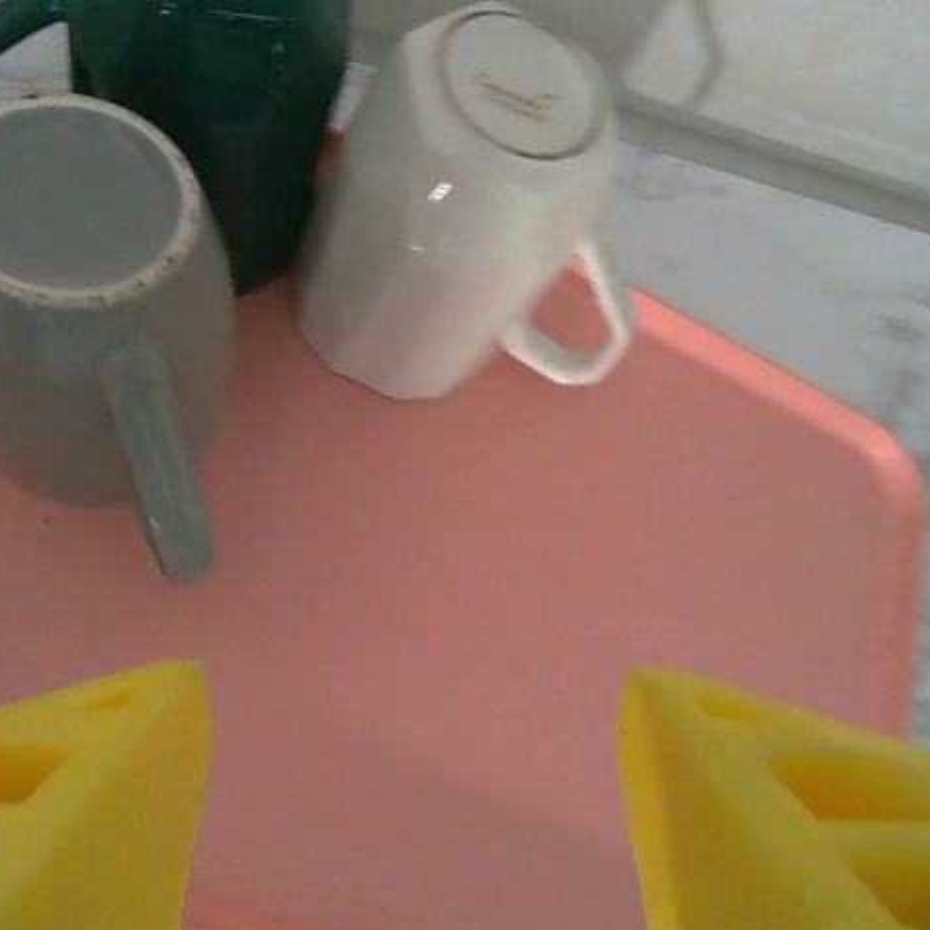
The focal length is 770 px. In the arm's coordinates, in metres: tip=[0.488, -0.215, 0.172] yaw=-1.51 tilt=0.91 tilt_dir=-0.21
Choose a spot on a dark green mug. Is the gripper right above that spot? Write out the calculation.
Dark green mug: at (208, 98)
Going straight down, the gripper lands at: (250, 725)
Offset right in the picture ~ -0.036 m
Offset up in the picture ~ 0.148 m
Picture right, in the arm's axes = (cos(yaw), sin(yaw)) = (cos(-1.51), sin(-1.51)) = (0.061, -0.998)
Picture up, in the arm's axes = (-sin(yaw), cos(yaw)) = (0.998, 0.061)
Move = offset right * picture right + offset up * picture up = -0.036 * (0.061, -0.998) + 0.148 * (0.998, 0.061) = (0.146, 0.045) m
Goal = tip + move = (0.488, -0.215) + (0.146, 0.045) = (0.634, -0.170) m
Length of the move = sqrt(0.146**2 + 0.045**2) = 0.153 m
Lined up (within 0.02 m)? 0.153 >= 0.02, so no
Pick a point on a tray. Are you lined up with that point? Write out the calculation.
Tray: at (569, 645)
Going straight down, the gripper lands at: (250, 725)
Offset right in the picture ~ 0.111 m
Offset up in the picture ~ 0.029 m
Picture right, in the arm's axes = (cos(yaw), sin(yaw)) = (cos(-1.51), sin(-1.51)) = (0.061, -0.998)
Picture up, in the arm's axes = (-sin(yaw), cos(yaw)) = (0.998, 0.061)
Move = offset right * picture right + offset up * picture up = 0.111 * (0.061, -0.998) + 0.029 * (0.998, 0.061) = (0.036, -0.109) m
Goal = tip + move = (0.488, -0.215) + (0.036, -0.109) = (0.524, -0.324) m
Length of the move = sqrt(0.036**2 + (-0.109)**2) = 0.115 m
Lined up (within 0.02 m)? 0.115 >= 0.02, so no
